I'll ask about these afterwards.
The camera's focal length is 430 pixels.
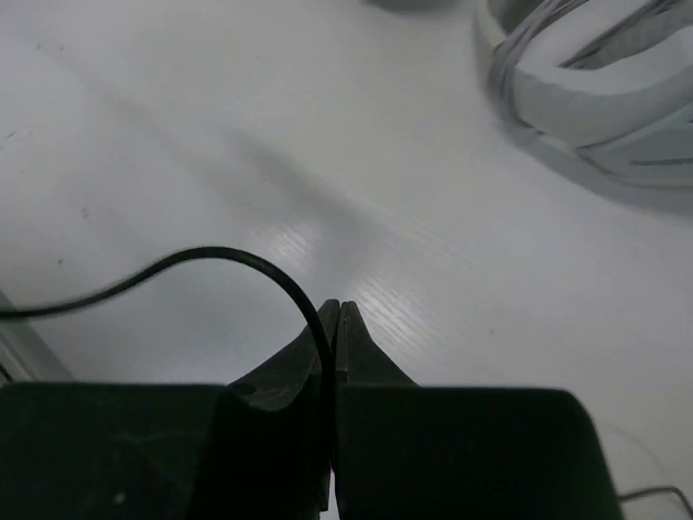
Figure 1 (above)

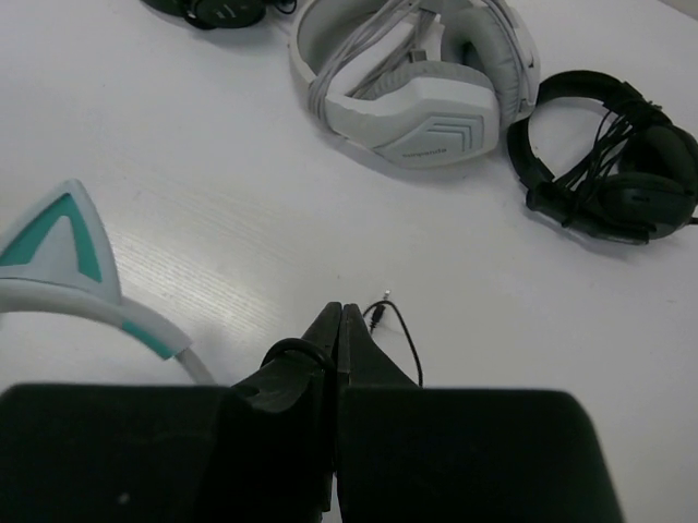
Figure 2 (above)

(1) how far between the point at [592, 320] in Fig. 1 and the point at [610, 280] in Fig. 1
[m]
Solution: Approx. 0.027m
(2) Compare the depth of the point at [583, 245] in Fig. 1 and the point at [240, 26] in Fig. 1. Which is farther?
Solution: The point at [240, 26] in Fig. 1
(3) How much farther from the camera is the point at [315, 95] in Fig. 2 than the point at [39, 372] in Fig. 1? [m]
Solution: 0.049m
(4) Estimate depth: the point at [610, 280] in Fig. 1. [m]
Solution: Approx. 0.246m
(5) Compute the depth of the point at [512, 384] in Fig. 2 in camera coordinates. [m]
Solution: Approx. 0.370m
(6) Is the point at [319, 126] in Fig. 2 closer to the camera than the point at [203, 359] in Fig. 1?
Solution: No
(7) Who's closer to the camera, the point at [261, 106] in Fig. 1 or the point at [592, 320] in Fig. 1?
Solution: The point at [592, 320] in Fig. 1
